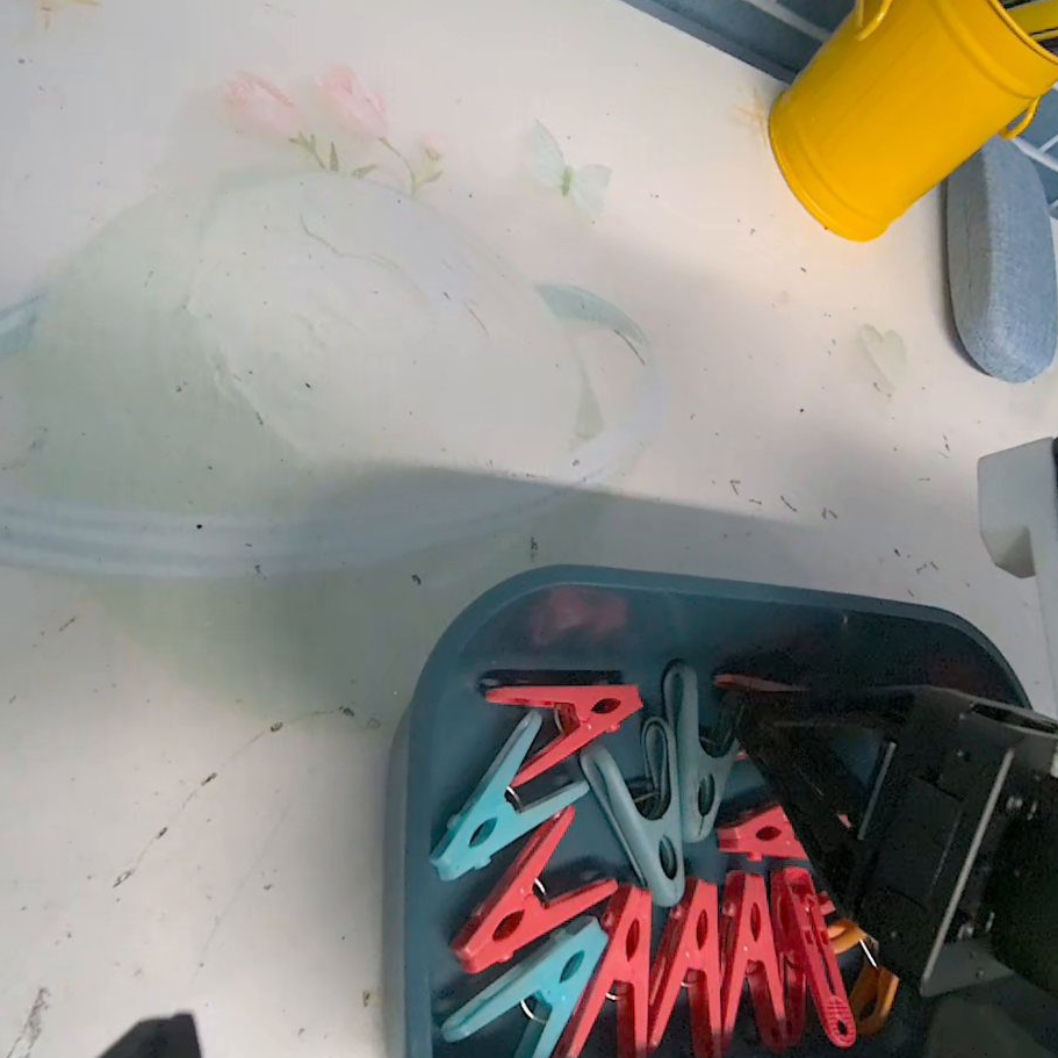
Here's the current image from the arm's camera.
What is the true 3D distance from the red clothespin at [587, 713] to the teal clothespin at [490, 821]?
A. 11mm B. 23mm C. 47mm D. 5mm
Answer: C
